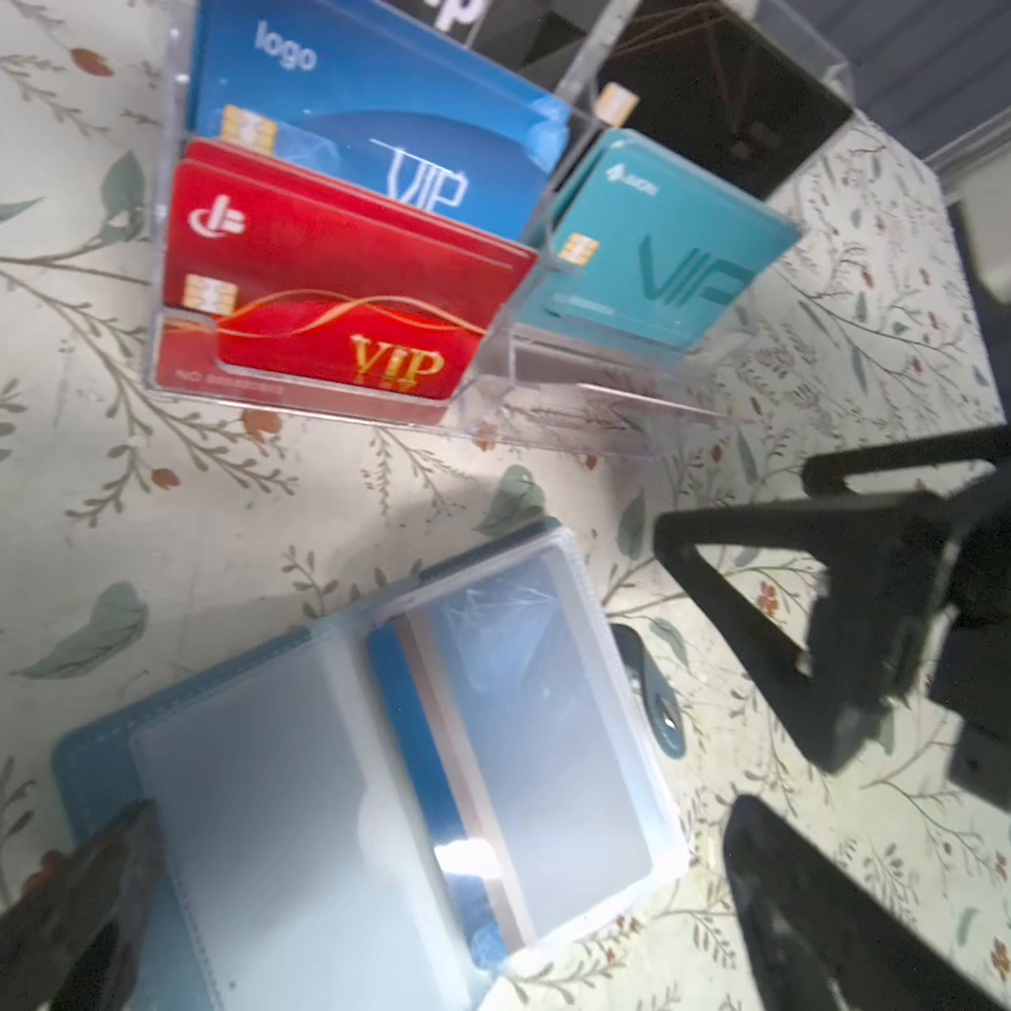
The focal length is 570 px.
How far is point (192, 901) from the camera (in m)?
0.115
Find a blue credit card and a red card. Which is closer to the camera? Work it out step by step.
Blue credit card: pixel (324, 82), depth ≈ 12.2 cm
Red card: pixel (335, 296), depth ≈ 14.5 cm
Compare the depths: 12.2 < 14.5
Closer: blue credit card
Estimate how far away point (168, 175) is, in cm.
11.8
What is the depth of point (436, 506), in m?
0.187
